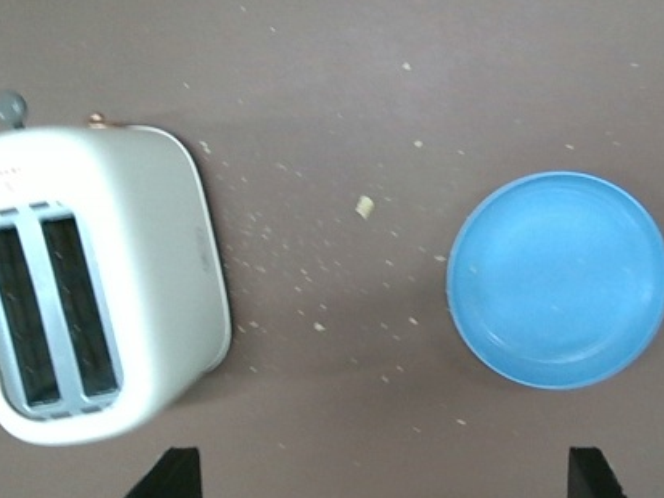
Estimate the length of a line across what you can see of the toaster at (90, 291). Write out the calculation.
Actual size ~ 21.3 cm
Opposite edges: (49, 127), (125, 429)
Size in pixels = sqrt((125 - 49)**2 + (429 - 127)**2) = 311 px
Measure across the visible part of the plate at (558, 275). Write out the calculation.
Actual size ~ 19.9 cm
Opposite edges: (558, 172), (558, 387)
Size in pixels = 387 - 172 = 215 px
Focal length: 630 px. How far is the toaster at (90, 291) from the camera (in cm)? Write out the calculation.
Distance = focal length * actual size / size in pixels = 630 * 21.3 / 311 = 43.1 cm
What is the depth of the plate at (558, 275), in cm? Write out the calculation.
Distance = focal length * actual size / size in pixels = 630 * 19.9 / 215 = 58.3 cm
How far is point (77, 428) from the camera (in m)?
0.43
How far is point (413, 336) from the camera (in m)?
0.59
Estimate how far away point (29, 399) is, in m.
0.43
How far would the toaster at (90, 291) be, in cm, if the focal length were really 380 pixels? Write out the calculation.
Distance = focal length * actual size / size in pixels = 380 * 21.3 / 311 = 26.0 cm
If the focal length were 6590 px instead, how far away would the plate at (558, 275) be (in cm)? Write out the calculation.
Distance = focal length * actual size / size in pixels = 6590 * 19.9 / 215 = 610.0 cm
